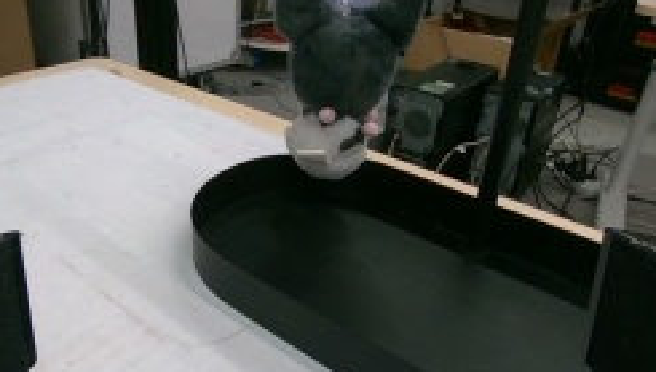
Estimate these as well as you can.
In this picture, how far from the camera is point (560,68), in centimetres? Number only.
267.8
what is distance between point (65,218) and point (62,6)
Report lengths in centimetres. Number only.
210.3
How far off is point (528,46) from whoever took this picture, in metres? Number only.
0.309
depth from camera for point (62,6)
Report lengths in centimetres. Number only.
216.4
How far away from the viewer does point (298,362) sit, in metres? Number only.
0.275
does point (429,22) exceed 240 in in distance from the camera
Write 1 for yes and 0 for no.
0
